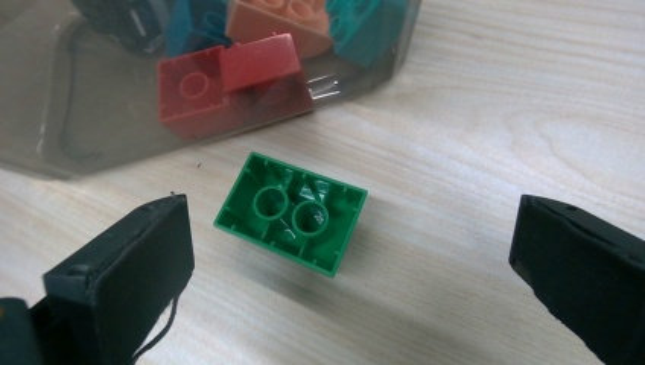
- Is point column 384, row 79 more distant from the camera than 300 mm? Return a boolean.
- False
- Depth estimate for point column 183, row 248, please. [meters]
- 0.082 m.
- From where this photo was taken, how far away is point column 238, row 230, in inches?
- 4.7 in.
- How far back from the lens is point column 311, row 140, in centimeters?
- 15.5 cm.
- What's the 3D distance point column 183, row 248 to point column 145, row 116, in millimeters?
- 120 mm.
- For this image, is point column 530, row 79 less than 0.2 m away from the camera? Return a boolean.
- True
